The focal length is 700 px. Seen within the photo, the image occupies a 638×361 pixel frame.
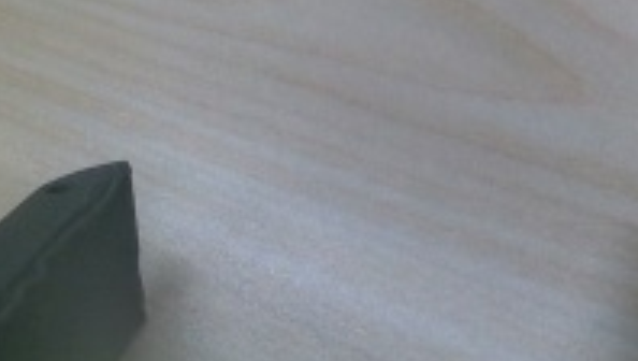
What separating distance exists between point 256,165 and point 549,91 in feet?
0.19

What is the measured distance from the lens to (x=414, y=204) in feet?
0.40

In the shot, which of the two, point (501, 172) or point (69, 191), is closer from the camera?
point (69, 191)

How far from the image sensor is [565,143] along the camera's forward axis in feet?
0.41

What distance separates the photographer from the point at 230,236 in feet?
0.41

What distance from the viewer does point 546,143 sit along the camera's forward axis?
126 millimetres

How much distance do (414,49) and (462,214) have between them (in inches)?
1.45

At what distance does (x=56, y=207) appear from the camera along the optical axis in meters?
0.09

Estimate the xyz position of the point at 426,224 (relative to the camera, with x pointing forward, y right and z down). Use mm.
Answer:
(121, 19, 7)

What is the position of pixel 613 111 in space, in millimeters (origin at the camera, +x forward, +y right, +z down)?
(128, 55, -13)

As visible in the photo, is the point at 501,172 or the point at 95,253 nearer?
the point at 95,253

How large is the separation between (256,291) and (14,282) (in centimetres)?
5.3

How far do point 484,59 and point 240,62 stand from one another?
0.05m

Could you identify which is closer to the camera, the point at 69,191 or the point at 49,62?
the point at 69,191

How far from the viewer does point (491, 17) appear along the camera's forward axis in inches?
5.55

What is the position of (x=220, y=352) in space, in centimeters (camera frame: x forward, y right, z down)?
(11.5, -1.6, 2.8)

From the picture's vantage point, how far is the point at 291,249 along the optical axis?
122 millimetres

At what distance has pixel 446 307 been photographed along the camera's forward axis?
11.5 cm

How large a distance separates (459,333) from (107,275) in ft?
0.18

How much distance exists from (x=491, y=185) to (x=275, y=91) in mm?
45

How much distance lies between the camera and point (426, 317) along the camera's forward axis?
11.4 cm
